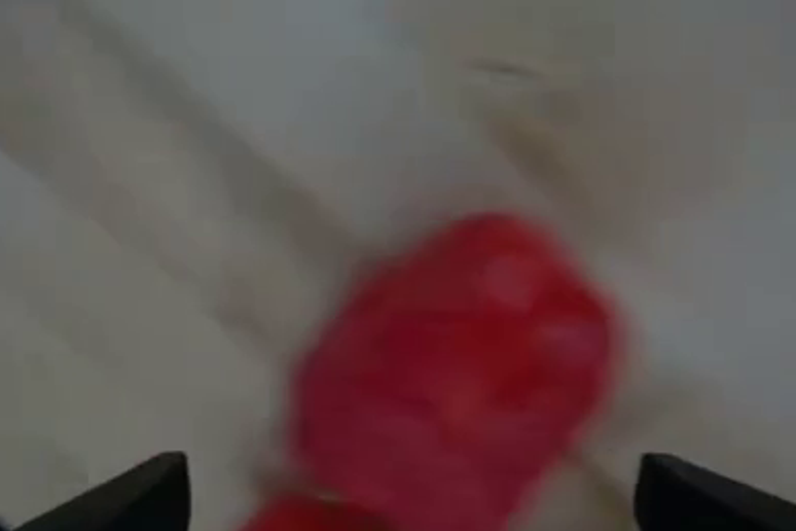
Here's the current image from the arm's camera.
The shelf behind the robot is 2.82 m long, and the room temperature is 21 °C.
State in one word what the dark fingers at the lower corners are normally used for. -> Gripping
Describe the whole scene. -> A blurry, rounded red object with a slightly shiny surface sits on a pale surface with brownish streaks. Part of another red object shows at the bottom edge. Two dark gripper fingers reach in from the lower left and lower right corners.
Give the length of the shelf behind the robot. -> The shelf behind the robot is 2.82 m long.
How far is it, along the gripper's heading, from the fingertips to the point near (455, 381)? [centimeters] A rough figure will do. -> 3
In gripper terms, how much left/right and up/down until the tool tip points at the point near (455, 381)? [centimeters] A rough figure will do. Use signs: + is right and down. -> [+1, +0]
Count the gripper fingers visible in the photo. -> Two fingers
